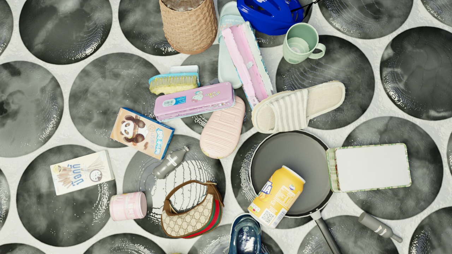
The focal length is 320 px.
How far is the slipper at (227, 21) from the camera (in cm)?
87.7
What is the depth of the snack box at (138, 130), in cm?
85.5
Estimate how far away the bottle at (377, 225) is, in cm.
82.1
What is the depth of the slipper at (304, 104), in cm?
82.2
